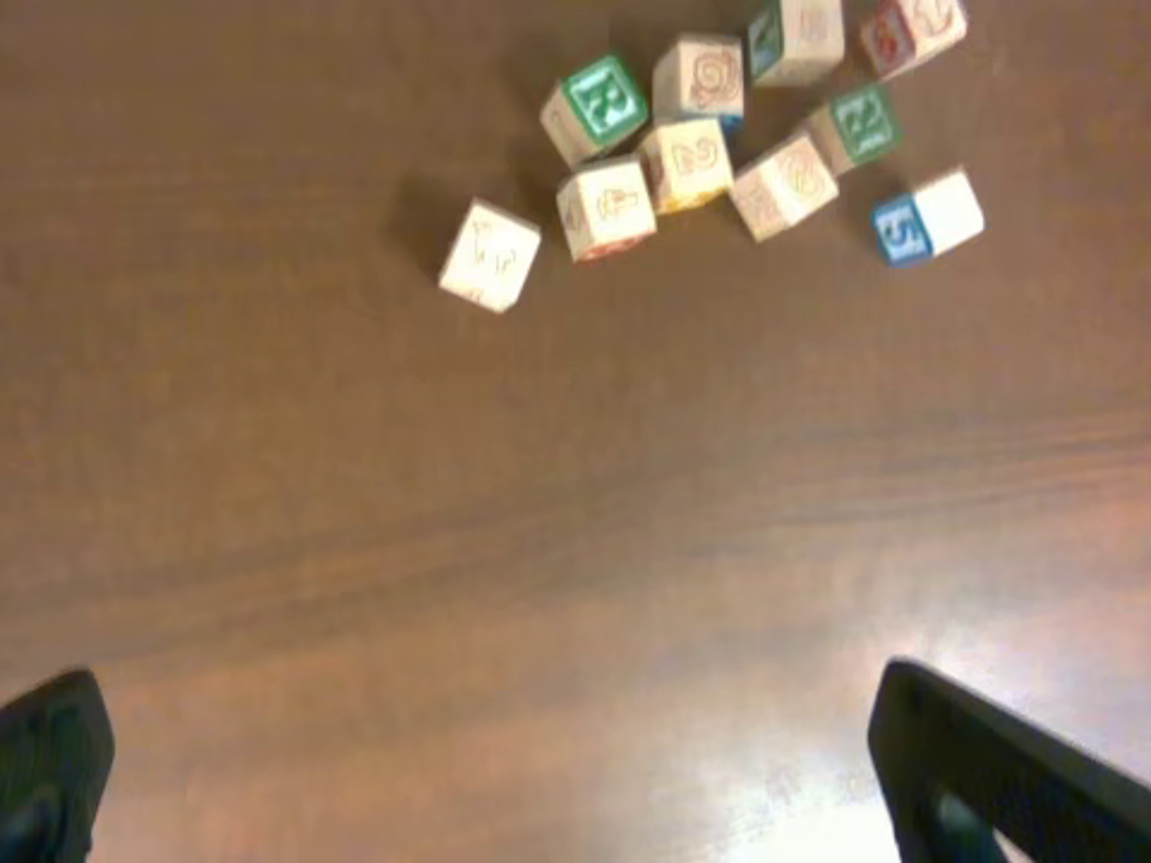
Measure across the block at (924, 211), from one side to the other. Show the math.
Physical size ~ 3.2 cm
Opposite edges: (914, 189), (943, 252)
Size in the image = sqrt((943 - 914)**2 + (252 - 189)**2) = 69 px
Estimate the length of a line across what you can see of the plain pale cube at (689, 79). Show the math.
Physical size ~ 3.8 cm
Opposite edges: (654, 76), (743, 85)
Size in the image = sqrt((743 - 654)**2 + (85 - 76)**2) = 89 px
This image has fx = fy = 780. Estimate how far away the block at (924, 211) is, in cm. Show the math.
Distance from the camera = focal length * physical size / size in the image = 780 * 3.2 / 69 = 36.2 cm
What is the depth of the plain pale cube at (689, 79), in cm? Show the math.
Distance from the camera = focal length * physical size / size in the image = 780 * 3.8 / 89 = 33.3 cm
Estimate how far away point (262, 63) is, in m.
0.326
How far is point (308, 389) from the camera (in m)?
0.325
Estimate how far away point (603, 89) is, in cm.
32.3
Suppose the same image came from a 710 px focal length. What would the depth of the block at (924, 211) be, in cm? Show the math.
Distance from the camera = focal length * physical size / size in the image = 710 * 3.2 / 69 = 32.9 cm
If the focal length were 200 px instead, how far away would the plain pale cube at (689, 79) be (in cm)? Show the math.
Distance from the camera = focal length * physical size / size in the image = 200 * 3.8 / 89 = 8.5 cm
